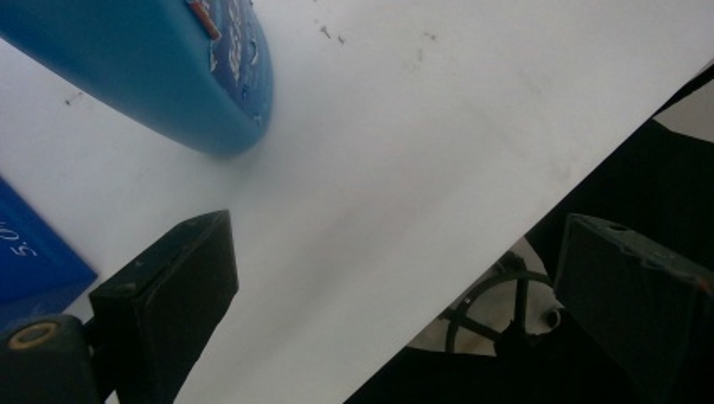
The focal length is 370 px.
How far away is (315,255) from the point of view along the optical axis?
7.97 inches

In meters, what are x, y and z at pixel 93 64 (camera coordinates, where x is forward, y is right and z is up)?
(0.090, -0.066, 0.034)

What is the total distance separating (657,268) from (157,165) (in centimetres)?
21.1

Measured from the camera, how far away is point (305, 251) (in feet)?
0.663

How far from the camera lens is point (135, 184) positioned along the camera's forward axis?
0.196m

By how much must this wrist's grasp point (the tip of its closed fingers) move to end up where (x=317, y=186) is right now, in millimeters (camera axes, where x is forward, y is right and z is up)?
(89, -32, 17)

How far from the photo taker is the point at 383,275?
0.673 feet

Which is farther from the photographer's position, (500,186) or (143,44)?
(500,186)

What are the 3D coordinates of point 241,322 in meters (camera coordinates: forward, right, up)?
(0.199, -0.063, -0.066)

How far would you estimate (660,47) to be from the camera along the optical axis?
0.718ft

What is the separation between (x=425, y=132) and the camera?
0.682 feet

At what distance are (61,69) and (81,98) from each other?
0.127 m

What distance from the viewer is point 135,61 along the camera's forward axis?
9.3 centimetres

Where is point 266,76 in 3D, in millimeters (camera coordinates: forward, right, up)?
(185, -46, 64)

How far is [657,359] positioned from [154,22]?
126 millimetres

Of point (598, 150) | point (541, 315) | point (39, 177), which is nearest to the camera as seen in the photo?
point (39, 177)

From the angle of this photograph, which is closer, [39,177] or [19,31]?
[19,31]

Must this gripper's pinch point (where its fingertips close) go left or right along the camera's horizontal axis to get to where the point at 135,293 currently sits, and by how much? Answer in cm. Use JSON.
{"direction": "left", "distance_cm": 4.6}

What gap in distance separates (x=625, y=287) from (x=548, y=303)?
881 millimetres

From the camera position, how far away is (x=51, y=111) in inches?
7.60

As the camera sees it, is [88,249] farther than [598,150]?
No

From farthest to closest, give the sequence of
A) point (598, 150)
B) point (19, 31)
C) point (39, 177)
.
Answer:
point (598, 150)
point (39, 177)
point (19, 31)

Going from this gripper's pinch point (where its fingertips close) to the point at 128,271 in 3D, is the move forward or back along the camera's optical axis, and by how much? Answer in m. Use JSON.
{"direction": "back", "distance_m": 0.046}

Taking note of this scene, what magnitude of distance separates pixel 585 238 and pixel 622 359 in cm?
2.7

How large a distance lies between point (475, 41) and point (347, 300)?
16.6 cm

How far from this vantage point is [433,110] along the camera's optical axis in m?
0.209

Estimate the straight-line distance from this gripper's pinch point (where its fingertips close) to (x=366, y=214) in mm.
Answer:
91
